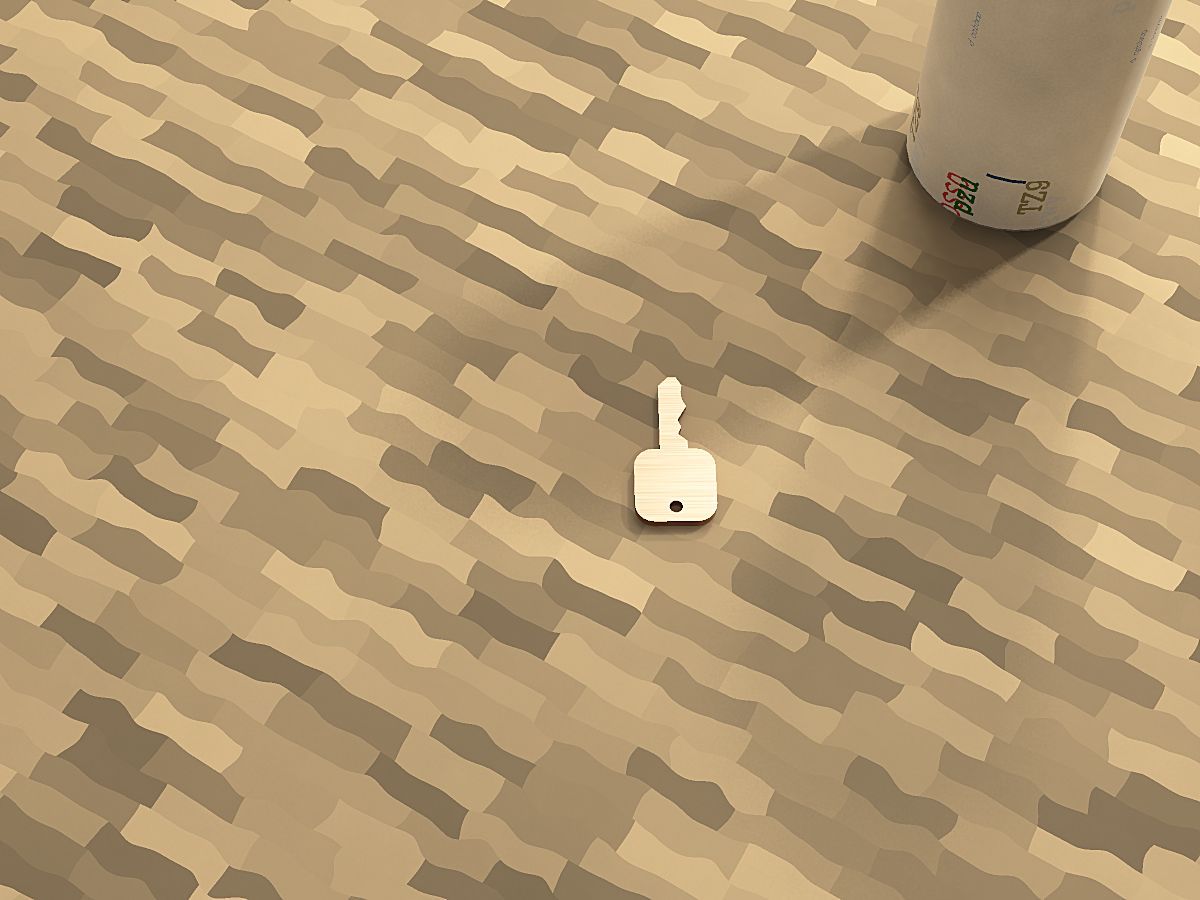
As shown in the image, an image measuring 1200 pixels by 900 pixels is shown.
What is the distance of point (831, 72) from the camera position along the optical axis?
0.65 m

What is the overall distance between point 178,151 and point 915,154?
0.800 ft

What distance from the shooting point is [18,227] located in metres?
0.61

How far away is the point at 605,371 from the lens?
0.59 meters

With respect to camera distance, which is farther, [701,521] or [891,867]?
[701,521]

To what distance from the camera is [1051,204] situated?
59.8 centimetres

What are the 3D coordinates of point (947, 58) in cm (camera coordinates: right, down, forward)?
(10.4, -11.7, 56.6)

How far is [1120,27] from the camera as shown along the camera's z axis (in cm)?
52.7

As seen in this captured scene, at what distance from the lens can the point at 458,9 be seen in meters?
0.66

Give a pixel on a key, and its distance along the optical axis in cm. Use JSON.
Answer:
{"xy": [674, 471], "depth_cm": 56.8}

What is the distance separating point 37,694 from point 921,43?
0.36 metres

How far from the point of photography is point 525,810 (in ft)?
1.71

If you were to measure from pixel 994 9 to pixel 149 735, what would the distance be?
0.31m

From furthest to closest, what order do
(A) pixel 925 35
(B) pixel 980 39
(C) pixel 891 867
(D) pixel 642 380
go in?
(A) pixel 925 35
(D) pixel 642 380
(B) pixel 980 39
(C) pixel 891 867

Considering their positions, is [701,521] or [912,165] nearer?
[701,521]

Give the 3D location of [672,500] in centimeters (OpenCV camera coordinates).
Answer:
(2.2, 1.5, 56.3)

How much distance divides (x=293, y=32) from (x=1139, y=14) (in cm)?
28.8

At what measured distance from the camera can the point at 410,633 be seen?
546mm
